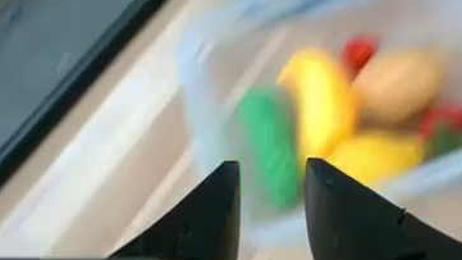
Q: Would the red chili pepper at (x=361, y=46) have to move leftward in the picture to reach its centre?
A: yes
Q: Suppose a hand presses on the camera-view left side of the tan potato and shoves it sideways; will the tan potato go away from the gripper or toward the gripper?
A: away from the gripper
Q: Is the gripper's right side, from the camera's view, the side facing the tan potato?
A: yes
